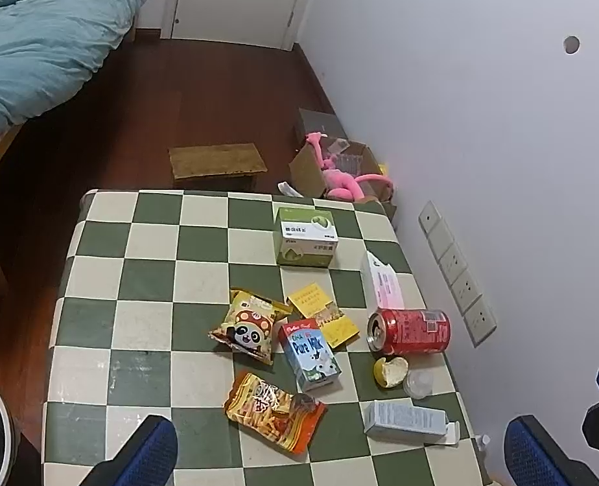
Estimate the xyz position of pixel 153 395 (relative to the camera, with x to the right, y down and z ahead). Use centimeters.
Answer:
(-17.6, 17.3, 42.2)

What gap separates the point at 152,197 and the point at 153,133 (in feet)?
3.340

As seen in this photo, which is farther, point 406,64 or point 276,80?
point 276,80

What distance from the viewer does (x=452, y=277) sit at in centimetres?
99.7

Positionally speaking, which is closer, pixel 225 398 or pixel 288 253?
pixel 225 398

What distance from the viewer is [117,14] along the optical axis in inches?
53.98

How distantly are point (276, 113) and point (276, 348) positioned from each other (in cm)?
159.4

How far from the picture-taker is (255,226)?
0.659 m

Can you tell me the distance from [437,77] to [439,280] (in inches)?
24.64

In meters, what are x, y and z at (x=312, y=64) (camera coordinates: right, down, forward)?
(0.058, -1.089, 2.239)

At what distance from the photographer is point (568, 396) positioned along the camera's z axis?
614 millimetres

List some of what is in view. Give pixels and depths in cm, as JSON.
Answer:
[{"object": "checkered table", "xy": [129, 278], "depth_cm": 52.8}]

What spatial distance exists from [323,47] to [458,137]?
139.1 centimetres

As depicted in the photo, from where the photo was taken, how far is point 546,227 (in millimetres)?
716

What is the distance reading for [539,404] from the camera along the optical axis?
68.0 centimetres

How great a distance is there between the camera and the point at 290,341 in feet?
1.593

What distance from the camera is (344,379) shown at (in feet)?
1.638

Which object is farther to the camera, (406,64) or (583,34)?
(406,64)
